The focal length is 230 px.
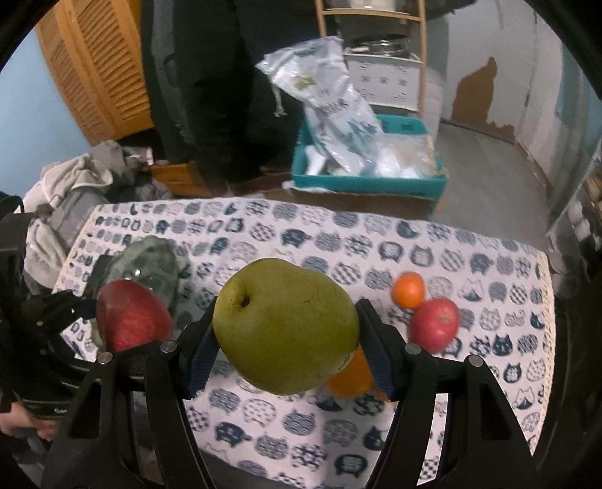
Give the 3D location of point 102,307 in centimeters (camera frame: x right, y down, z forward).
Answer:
(-14.8, 5.0, 13.3)

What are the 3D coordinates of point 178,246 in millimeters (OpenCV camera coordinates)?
(-222, 6, 424)

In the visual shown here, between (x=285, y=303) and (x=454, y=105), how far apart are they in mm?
1691

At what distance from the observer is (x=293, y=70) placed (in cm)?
39.5

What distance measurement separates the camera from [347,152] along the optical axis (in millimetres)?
507

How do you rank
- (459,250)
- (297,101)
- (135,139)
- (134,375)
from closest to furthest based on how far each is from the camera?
1. (134,375)
2. (459,250)
3. (297,101)
4. (135,139)

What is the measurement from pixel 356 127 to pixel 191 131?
43.9 cm

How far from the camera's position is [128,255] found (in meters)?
0.429

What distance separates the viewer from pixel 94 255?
46.7cm

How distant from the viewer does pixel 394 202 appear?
0.486 meters

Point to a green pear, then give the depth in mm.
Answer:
(286, 325), 80 mm

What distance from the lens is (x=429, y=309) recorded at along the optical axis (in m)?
0.238

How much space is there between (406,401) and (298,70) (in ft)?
1.781

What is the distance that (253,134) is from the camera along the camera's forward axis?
2.046 feet

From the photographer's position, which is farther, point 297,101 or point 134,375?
point 297,101

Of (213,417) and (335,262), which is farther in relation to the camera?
(335,262)

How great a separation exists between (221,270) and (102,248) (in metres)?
0.426

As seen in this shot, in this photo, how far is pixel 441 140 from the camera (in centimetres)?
105.2
